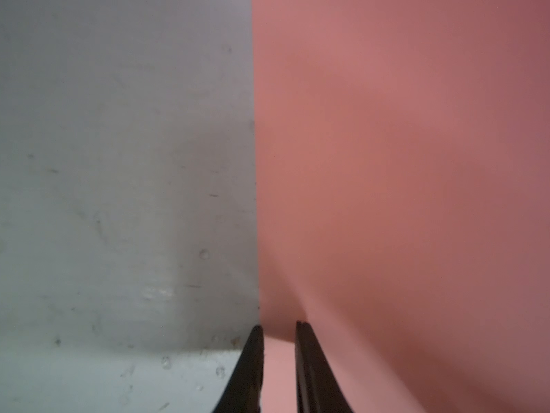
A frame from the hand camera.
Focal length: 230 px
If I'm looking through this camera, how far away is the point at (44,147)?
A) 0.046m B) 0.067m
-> B
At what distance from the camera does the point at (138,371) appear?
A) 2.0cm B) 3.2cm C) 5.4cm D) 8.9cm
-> D
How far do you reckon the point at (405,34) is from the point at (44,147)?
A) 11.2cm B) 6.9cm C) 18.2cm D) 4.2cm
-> A
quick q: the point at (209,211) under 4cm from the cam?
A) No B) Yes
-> A
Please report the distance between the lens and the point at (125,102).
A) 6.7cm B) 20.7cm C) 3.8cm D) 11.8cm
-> A
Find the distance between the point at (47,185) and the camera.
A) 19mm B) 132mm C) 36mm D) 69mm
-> D
